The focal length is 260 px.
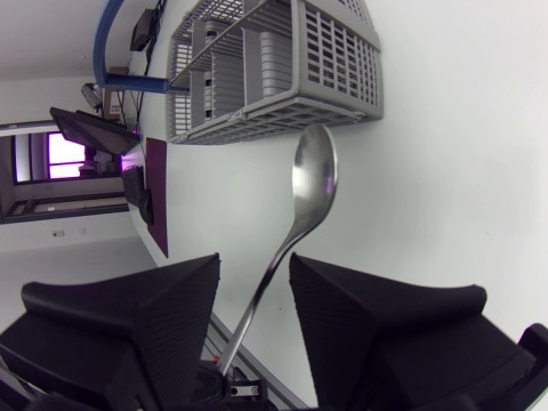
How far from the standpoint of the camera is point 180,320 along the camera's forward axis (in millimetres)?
64

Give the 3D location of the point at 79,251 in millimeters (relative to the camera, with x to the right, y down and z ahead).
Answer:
(-2123, 544, 2242)

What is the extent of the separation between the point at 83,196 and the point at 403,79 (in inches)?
158.70

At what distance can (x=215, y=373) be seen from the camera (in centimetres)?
16.0

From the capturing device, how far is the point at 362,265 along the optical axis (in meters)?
0.240

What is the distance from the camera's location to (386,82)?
196 mm

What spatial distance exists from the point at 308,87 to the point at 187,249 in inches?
20.95

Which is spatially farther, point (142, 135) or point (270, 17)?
point (142, 135)

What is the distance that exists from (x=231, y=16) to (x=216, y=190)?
0.937 feet

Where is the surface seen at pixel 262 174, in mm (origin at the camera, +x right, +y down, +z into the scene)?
(-16, -42, 345)

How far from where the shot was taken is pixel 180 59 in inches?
11.51

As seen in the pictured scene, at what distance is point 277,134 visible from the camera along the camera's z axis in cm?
30.7

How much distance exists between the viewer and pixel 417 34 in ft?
0.528

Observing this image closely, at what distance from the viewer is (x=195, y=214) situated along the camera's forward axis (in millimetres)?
528

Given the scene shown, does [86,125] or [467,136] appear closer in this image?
[467,136]

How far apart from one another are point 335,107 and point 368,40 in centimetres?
8.5
